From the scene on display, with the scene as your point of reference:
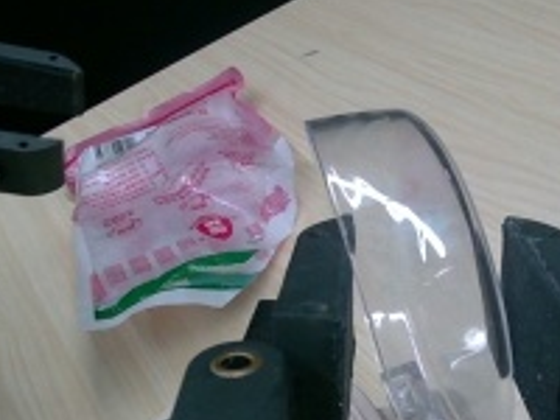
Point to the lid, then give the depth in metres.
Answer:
(415, 259), 0.095 metres

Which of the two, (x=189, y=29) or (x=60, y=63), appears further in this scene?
(x=189, y=29)

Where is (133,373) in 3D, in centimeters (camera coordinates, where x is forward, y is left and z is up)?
(32.5, 7.4, -8.5)

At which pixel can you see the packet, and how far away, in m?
(177, 211), 0.363 m

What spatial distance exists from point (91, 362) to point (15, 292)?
0.096 metres

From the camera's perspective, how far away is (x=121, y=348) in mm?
341

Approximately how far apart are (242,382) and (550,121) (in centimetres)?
35.5

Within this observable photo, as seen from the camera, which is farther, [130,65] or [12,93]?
[130,65]

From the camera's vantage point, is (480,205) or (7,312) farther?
(7,312)

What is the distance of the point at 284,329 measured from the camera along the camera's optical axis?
7.4 centimetres

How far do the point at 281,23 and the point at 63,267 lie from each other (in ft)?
1.006

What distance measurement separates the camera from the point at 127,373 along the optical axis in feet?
1.072

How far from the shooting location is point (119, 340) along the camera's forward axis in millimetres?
347

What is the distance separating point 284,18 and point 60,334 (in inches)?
14.18

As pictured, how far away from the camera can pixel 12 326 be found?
38.4 cm

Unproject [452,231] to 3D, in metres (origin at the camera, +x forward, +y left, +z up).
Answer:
(0.097, -0.028, -0.003)

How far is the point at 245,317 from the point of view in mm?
329

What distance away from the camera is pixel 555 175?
0.331 metres

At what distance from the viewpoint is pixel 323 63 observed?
0.504m
